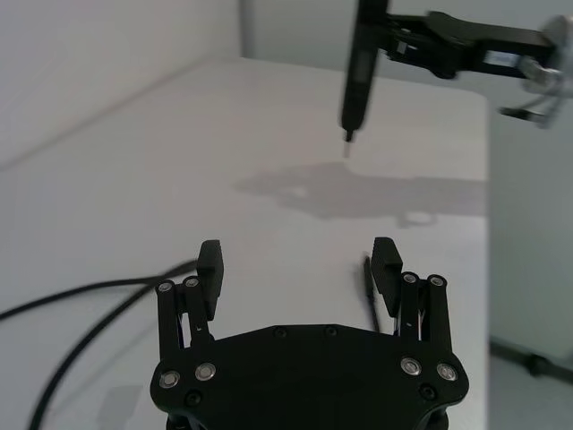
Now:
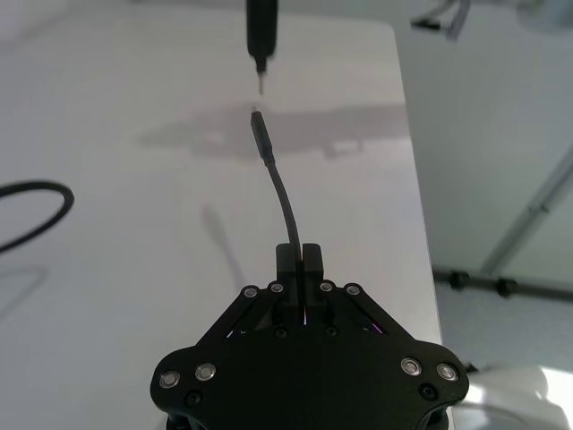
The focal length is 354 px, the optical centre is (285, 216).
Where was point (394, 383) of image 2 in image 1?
on the gripper
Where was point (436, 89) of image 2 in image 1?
[529, 159]
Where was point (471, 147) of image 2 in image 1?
[564, 223]
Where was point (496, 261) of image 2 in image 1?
out of view
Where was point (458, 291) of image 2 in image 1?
[536, 377]
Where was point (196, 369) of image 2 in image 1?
on the gripper
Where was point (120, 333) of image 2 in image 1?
hidden
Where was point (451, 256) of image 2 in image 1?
[530, 336]
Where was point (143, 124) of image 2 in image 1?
[242, 171]
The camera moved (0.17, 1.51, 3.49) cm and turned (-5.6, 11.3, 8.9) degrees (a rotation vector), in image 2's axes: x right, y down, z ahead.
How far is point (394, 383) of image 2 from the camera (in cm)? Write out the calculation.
In image 1: it moves with the camera, so can't triangulate
Depth by eye: about 10.1 cm
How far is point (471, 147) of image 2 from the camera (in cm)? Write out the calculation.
In image 1: (564, 223)
Lens distortion: small
With the camera's turn undone = (564, 223) rotated by (5.6, -11.3, -8.9) degrees = (462, 156)
Disparity in x = 462 - 471 = -9 px, too small to triangulate
Depth by eye: about 77.7 cm
